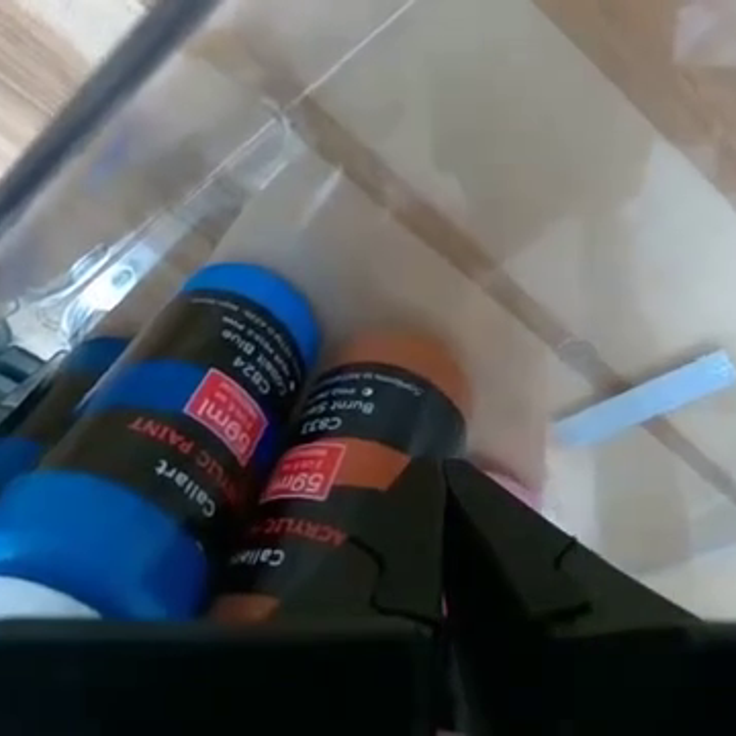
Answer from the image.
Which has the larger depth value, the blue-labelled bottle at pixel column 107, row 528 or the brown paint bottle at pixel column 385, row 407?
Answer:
The brown paint bottle.
